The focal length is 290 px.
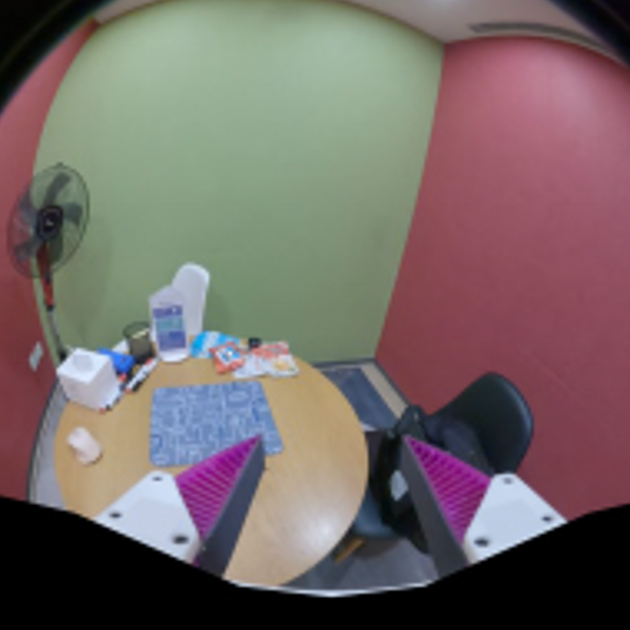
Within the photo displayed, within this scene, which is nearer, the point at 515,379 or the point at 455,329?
the point at 515,379

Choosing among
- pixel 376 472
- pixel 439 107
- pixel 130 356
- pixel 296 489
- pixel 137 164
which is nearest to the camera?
pixel 296 489

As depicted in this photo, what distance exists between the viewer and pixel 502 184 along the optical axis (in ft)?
3.642

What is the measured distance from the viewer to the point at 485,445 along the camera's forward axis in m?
0.768

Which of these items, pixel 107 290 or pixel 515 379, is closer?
pixel 515 379

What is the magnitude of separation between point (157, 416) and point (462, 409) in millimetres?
987

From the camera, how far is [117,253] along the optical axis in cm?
124.5

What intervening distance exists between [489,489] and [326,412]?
2.141ft

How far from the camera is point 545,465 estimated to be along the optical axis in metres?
0.863

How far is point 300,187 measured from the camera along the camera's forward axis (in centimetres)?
145.3

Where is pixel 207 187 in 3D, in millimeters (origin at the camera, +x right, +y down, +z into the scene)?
(-545, -645, 1285)

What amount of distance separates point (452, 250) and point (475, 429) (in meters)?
1.021

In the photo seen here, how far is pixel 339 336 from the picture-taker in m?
2.030

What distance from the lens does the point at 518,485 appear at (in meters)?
0.075

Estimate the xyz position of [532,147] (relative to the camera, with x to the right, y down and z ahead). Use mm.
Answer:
(1007, -832, 889)

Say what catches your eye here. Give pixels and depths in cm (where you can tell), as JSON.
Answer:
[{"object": "blue patterned mat", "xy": [200, 419], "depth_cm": 61.1}, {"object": "black chair", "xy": [469, 426]}, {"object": "standing fan", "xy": [51, 223]}, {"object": "round wooden table", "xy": [303, 462], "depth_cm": 55.9}, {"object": "white jug", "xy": [180, 310], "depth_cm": 75.0}]

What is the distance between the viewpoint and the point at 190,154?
1.168 m

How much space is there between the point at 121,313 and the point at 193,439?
1225 millimetres
